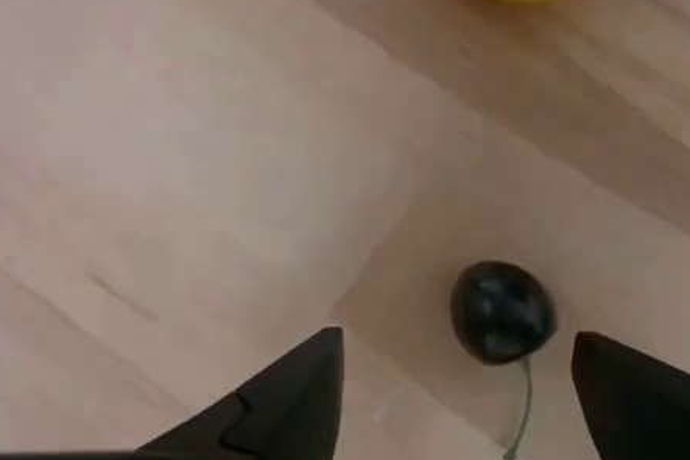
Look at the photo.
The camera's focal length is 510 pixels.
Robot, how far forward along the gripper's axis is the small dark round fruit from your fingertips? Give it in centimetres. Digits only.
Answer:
1.4
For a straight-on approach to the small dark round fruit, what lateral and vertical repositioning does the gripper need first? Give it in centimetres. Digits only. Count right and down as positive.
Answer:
1.2, -0.4
